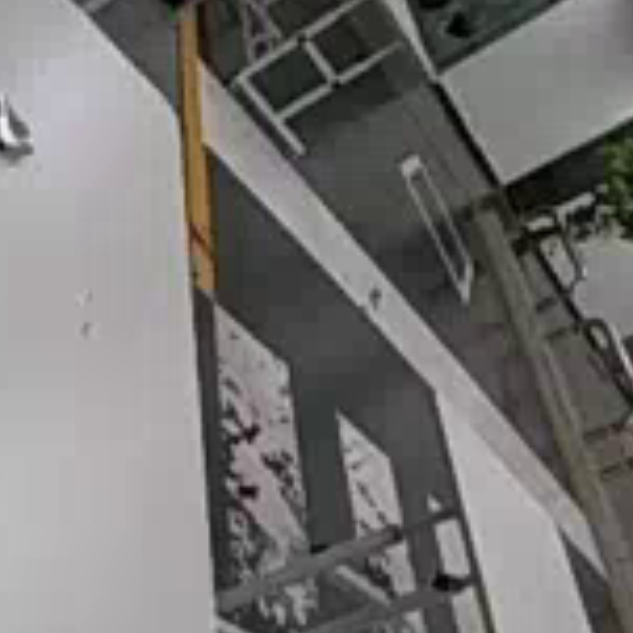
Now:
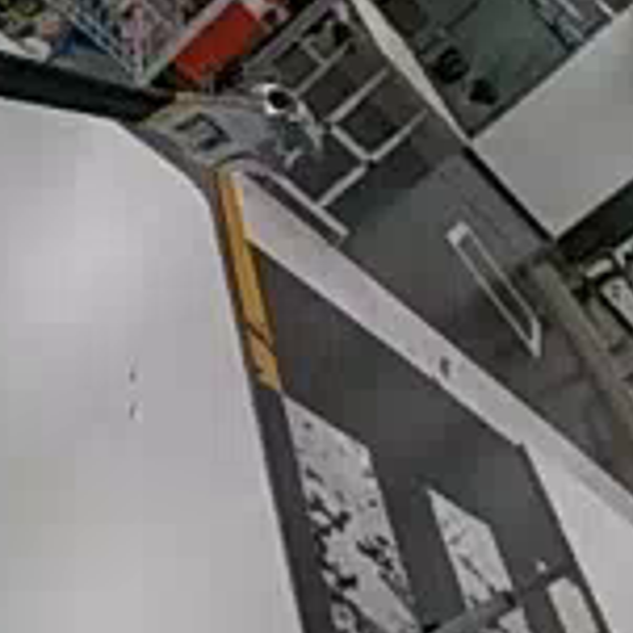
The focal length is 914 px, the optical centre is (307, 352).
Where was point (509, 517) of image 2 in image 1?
[407, 451]
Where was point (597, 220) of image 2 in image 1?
[546, 175]
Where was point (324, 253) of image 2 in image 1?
[278, 168]
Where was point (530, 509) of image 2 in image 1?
[429, 447]
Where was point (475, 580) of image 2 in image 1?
[367, 506]
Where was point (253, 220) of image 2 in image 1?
[213, 124]
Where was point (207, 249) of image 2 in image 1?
[172, 173]
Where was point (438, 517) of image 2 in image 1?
[342, 442]
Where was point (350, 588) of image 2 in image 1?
[249, 498]
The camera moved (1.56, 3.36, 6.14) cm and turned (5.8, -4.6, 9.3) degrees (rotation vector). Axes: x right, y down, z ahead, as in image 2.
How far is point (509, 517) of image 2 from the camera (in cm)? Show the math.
Same point in image 1: (407, 451)
Lens distortion: small
Without the rotation = (407, 451) rotated by (-5.8, 4.6, -9.3) degrees = (507, 523)
Parallax in y = 523 − 517 = 6 px, too small to triangulate
Depth ≈ 359.9 cm
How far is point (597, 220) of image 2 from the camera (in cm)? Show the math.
Same point in image 1: (546, 175)
Lens distortion: small
Without the rotation = (546, 175) rotated by (-5.8, 4.6, -9.3) degrees = (596, 224)
Parallax in y = 224 − 220 = 4 px, too small to triangulate
Depth ≈ 747.5 cm
